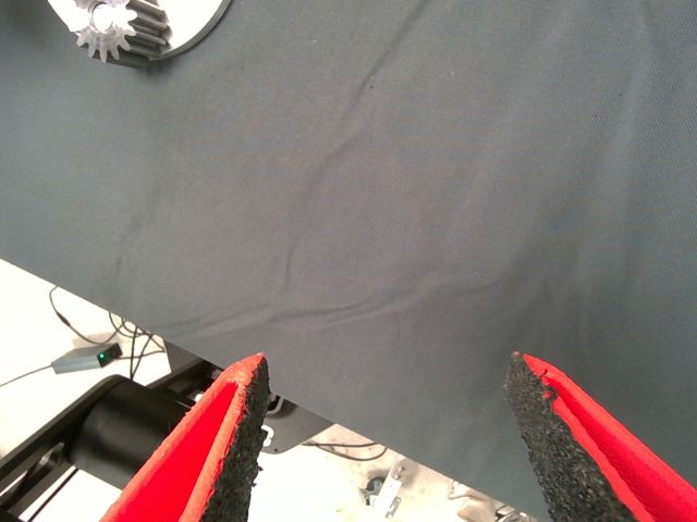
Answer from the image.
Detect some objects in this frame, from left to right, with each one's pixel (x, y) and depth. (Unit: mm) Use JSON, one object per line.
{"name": "gray power adapter", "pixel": [95, 357], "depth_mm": 1477}
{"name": "silver metal gear", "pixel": [131, 33], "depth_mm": 218}

